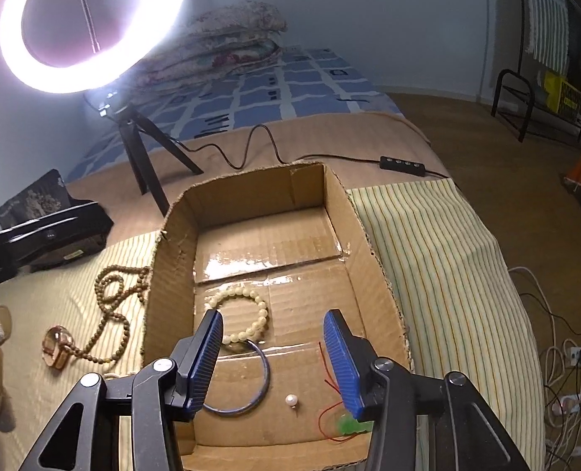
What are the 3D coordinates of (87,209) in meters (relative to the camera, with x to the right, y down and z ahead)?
(-0.292, -0.043, 0.286)

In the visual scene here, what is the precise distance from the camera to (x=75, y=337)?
0.22 meters

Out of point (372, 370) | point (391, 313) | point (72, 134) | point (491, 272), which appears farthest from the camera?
point (72, 134)

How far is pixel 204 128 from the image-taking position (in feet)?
1.81

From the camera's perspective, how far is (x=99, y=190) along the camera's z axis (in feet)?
1.45

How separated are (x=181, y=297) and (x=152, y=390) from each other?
0.586ft

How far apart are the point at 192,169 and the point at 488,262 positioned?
44.5 centimetres

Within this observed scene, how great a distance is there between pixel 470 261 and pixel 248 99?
0.66m

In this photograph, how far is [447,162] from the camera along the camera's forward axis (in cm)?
89.7

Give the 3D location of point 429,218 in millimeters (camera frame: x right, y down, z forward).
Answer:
(163, -22, 270)

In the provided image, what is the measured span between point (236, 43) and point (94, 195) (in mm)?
778

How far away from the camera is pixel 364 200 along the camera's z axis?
302mm

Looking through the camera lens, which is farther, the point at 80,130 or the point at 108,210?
the point at 80,130

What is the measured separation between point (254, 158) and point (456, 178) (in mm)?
827

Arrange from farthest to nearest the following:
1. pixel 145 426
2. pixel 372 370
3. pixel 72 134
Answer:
pixel 72 134 > pixel 372 370 > pixel 145 426

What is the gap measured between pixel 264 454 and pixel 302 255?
18.5 cm

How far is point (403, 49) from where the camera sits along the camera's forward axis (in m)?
1.16

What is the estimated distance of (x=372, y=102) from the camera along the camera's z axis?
539mm

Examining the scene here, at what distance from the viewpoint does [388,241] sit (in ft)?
0.85

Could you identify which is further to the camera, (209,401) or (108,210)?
(108,210)

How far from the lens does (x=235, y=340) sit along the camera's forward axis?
20.3 centimetres

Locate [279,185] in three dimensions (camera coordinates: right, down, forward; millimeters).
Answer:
(-12, -55, 278)
